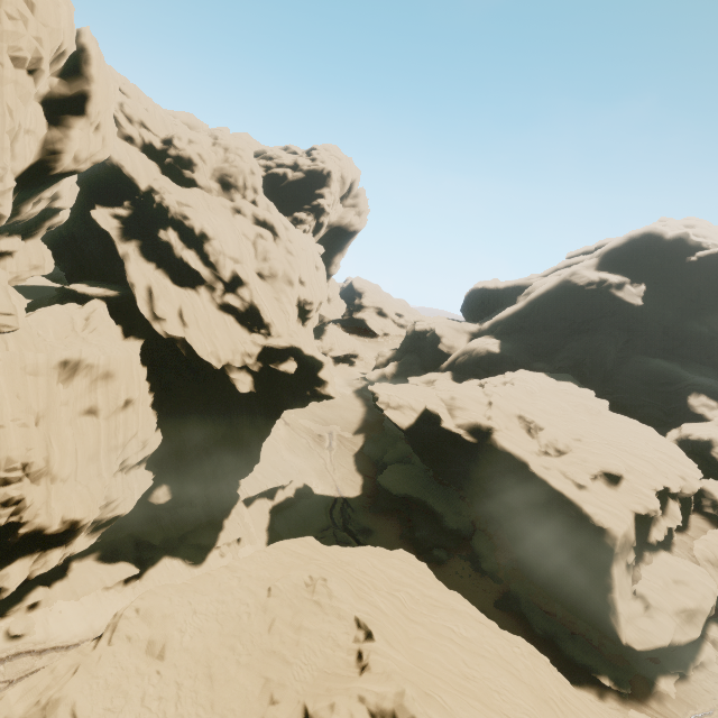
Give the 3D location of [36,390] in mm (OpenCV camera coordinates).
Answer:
(-18544, 1838, 20641)

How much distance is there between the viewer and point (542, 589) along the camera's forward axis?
32406 millimetres

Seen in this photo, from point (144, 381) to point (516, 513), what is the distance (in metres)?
37.9

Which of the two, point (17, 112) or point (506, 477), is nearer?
point (17, 112)

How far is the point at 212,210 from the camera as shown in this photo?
43.5 metres

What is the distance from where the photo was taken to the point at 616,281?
62.9 meters

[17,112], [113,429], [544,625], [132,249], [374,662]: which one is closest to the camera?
[374,662]

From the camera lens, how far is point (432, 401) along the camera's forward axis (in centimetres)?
4531

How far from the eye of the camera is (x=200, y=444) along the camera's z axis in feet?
115

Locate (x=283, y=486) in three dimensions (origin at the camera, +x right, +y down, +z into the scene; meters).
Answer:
(-10.28, 17.29, 48.75)

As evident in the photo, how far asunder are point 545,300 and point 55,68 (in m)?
73.5

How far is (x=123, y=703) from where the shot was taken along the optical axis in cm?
1461

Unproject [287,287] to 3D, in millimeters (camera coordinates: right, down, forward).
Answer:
(-8502, -8502, 42844)

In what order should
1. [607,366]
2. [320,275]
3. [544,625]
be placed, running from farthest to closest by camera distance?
[607,366] > [320,275] > [544,625]

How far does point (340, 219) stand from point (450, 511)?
56353 millimetres

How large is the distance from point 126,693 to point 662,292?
83.6m

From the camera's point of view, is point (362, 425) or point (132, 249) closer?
point (132, 249)

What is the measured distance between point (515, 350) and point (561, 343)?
8206 mm

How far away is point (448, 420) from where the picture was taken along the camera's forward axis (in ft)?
139

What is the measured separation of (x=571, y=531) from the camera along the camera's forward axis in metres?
32.9

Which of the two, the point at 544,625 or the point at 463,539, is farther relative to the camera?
the point at 463,539

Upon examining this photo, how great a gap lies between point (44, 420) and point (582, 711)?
35333 mm

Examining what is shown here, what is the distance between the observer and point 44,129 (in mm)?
23250
